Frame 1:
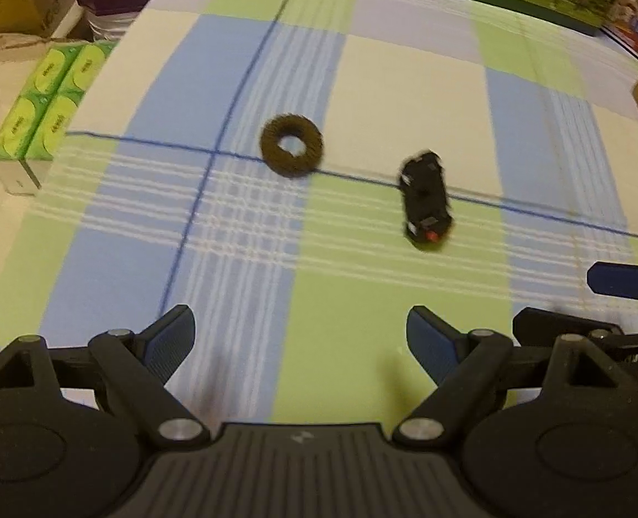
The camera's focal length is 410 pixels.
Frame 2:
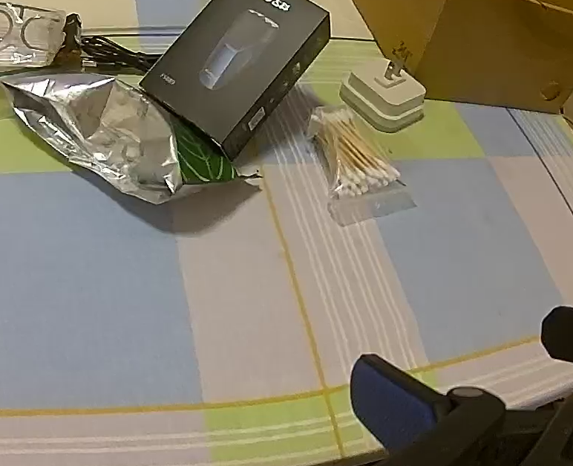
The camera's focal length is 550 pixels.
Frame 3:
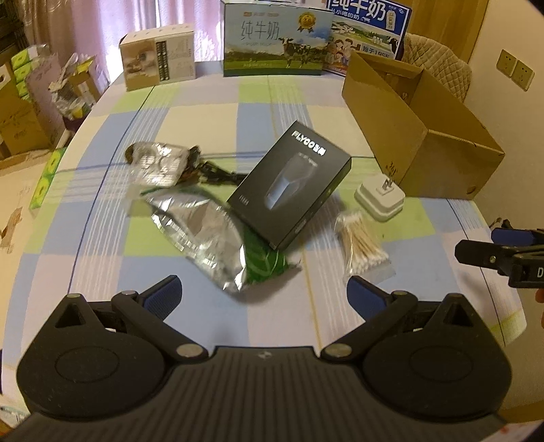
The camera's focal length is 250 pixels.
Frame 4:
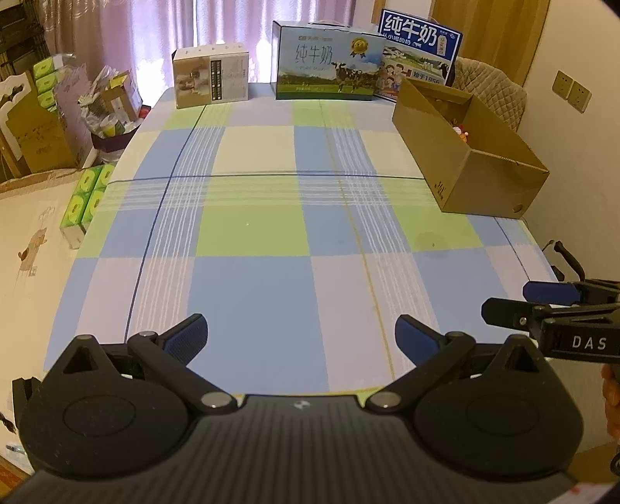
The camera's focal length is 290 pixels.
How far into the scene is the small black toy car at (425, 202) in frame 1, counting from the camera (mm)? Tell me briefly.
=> Roughly 267 millimetres from the viewpoint.
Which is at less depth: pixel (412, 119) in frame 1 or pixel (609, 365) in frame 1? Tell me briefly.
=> The nearer one is pixel (609, 365) in frame 1.
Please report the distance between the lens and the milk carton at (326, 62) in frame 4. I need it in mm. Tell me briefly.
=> 620 millimetres, roughly.
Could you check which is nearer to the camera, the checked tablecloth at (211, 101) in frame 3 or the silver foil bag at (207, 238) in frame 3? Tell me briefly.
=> the silver foil bag
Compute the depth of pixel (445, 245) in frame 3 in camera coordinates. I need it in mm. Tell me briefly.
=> Estimated at 320 millimetres.
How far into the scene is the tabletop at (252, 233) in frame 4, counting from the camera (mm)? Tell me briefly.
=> The depth is 394 millimetres.
